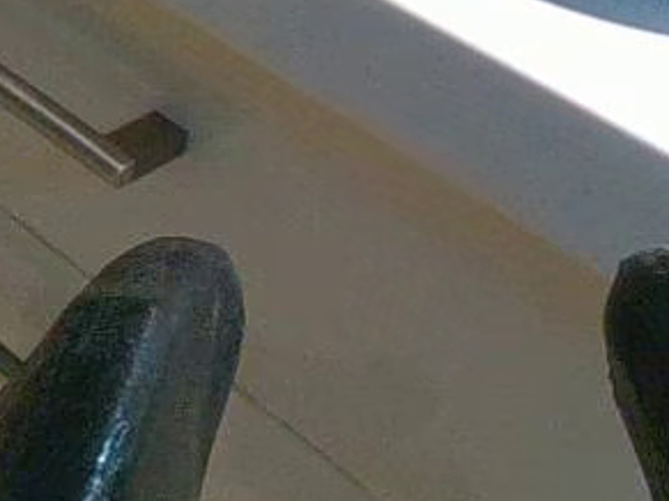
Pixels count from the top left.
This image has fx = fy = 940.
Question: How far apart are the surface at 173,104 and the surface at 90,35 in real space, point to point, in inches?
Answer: 1.4in

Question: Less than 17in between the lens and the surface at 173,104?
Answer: yes

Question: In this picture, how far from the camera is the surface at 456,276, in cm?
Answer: 24.4cm

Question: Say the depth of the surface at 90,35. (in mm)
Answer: 285mm

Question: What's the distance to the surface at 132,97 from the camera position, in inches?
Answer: 11.4in

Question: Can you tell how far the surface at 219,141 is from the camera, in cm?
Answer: 27.6cm

